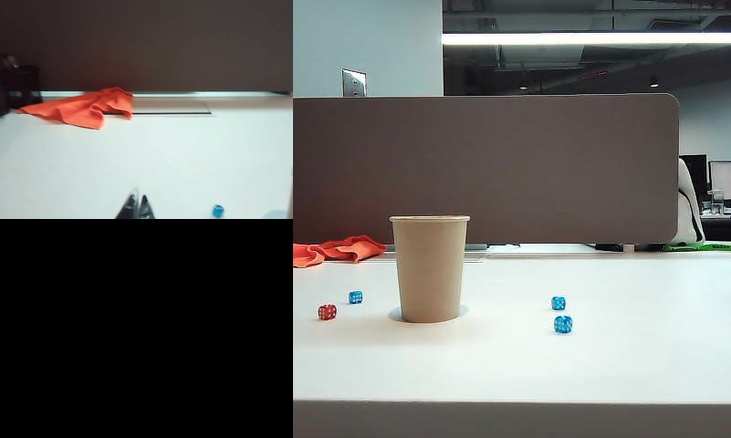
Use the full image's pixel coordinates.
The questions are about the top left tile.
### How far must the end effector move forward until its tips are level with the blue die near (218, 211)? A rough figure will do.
6 inches

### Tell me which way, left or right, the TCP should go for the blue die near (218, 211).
Right

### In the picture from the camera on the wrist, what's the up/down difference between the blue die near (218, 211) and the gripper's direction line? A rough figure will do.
Down: 7 inches

